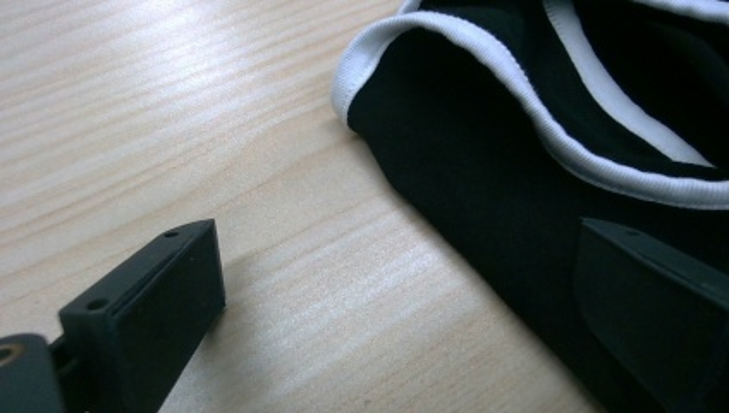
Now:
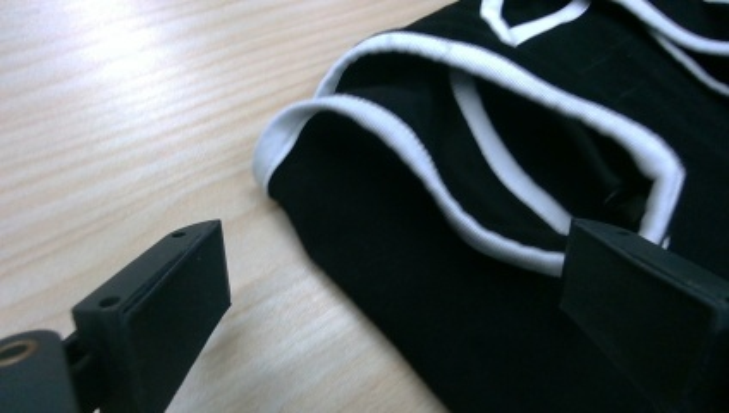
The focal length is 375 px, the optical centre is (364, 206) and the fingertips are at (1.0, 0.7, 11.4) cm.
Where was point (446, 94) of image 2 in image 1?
[538, 18]
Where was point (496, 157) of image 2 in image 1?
[598, 85]
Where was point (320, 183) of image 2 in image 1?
[405, 112]
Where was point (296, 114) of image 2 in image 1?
[380, 33]
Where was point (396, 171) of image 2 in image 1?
[487, 95]
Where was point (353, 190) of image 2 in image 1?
[440, 120]
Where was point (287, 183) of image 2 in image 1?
[369, 111]
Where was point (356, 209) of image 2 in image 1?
[445, 139]
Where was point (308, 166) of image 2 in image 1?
[391, 91]
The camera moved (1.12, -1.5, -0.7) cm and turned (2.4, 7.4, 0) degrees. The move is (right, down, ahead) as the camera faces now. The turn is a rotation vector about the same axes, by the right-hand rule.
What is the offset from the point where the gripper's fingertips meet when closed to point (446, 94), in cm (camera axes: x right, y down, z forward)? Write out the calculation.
In image 1: (538, 18)
Lens distortion: small
Without the rotation = (538, 18) rotated by (-2.4, -7.4, 0) degrees = (480, 46)
Parallax in y = 46 - 94 = -48 px
Pixels from centre = 46 - 206 = -160 px
Depth = (focal length * move down - pixels from centre * move ahead) / parallax = (375 * (-1.5) - (-160) * (-0.7)) / (-48) = (-562.5 - 112) / (-48) = -674.5 / (-48) = 14.1 cm
Right of the camera = (x - centre x) * depth / focal length = (446 - 364) * 14.1 / 375 = 3.1 cm
Down from the camera = (y - centre y) * depth / focal length = (94 - 206) * 14.1 / 375 = -4.2 cm
Offset = (right, down, depth) - fingertips = (3.1, -4.2, 14.1) - (1.0, 0.7, 11.4) = (2.1, -4.9, 2.7) cm
Between the fingers? no
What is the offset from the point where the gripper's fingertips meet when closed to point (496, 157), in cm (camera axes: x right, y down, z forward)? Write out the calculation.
In image 1: (598, 85)
Lens distortion: small
Without the rotation = (598, 85) rotated by (-2.4, -7.4, 0) degrees = (533, 110)
Parallax in y = 110 - 157 = -47 px
Pixels from centre = 110 - 206 = -96 px
Depth = (focal length * move down - pixels from centre * move ahead) / parallax = (375 * (-1.5) - (-96) * (-0.7)) / (-47) = (-562.5 - 67.2) / (-47) = -629.7 / (-47) = 13.4 cm
Right of the camera = (x - centre x) * depth / focal length = (496 - 364) * 13.4 / 375 = 4.7 cm
Down from the camera = (y - centre y) * depth / focal length = (157 - 206) * 13.4 / 375 = -1.8 cm
Offset = (right, down, depth) - fingertips = (4.7, -1.8, 13.4) - (1.0, 0.7, 11.4) = (3.7, -2.5, 2.0) cm
Between the fingers? no
